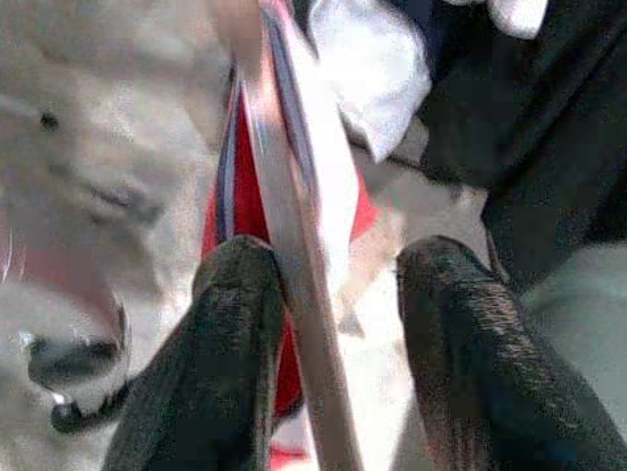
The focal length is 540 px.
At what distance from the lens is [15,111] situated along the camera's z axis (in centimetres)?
102.2

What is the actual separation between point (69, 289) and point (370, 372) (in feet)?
1.848

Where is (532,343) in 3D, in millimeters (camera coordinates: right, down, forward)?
(26, 13, 65)

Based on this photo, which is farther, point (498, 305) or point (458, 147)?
point (458, 147)

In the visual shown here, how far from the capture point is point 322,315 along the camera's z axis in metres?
0.095

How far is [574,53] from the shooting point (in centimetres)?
40.9

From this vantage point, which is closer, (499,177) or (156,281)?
(499,177)

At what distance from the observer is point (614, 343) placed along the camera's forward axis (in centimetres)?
50.4

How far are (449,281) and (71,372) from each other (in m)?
0.482

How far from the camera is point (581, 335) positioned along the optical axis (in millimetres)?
514

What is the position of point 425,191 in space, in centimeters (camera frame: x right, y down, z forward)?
(22.4, -8.7, 106.5)

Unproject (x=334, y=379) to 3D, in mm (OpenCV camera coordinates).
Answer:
(4, 26, 96)

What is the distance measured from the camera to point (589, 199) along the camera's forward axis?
451 millimetres

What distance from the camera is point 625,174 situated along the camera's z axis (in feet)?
1.393

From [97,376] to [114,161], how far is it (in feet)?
1.924

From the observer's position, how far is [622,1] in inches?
14.75

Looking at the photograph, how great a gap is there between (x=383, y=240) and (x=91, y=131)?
1.994ft

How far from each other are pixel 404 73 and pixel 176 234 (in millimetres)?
570

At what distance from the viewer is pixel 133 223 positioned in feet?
3.045

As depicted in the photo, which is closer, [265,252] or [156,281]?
[265,252]

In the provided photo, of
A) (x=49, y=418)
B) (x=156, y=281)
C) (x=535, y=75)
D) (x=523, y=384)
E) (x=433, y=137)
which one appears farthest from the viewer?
(x=156, y=281)

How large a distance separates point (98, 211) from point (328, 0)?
645 mm

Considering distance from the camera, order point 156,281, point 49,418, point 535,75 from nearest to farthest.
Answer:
1. point 535,75
2. point 49,418
3. point 156,281
